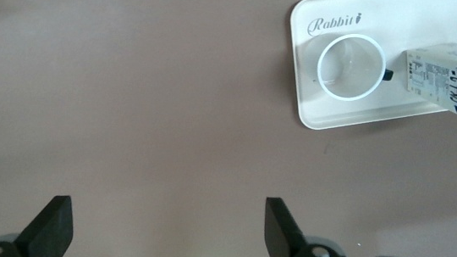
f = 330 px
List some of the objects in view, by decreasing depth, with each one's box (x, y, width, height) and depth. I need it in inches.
1. white cup: [308, 34, 85, 67]; 21.4 in
2. white carton: [406, 43, 51, 70]; 18.8 in

